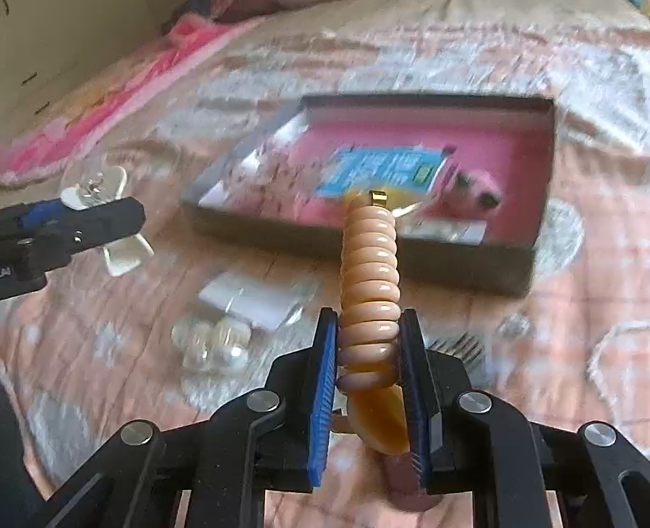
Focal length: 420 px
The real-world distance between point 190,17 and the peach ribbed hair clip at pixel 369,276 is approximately 1.524 meters.
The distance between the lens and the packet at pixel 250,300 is 0.286 meters.
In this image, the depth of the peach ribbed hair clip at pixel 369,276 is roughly 0.121 meters.
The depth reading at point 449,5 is 0.839 meters.
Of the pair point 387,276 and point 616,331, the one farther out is point 616,331.
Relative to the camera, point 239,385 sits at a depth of 0.261 meters.
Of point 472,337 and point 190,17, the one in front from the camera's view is point 472,337.
